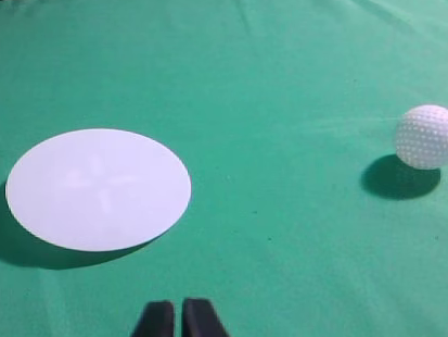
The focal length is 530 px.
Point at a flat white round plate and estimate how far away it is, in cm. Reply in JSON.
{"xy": [98, 189], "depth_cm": 34.3}
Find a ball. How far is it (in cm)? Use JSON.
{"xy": [427, 135], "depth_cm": 31.9}
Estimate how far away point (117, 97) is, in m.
0.45
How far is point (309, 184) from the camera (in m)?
0.34
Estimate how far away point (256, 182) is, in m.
0.35
